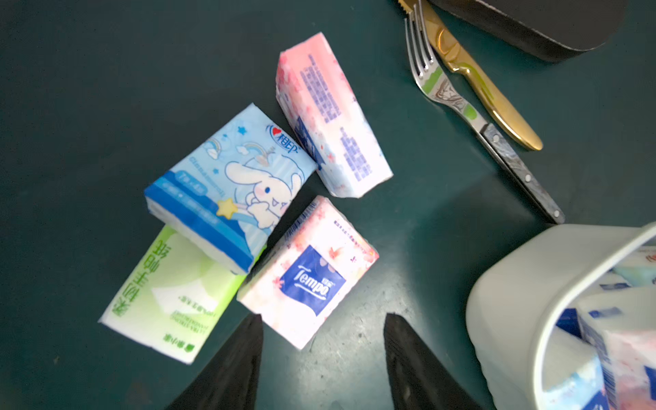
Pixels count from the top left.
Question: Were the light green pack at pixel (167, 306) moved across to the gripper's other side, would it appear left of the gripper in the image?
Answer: no

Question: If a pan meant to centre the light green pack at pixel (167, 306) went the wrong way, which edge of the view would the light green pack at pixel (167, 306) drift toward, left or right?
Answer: left

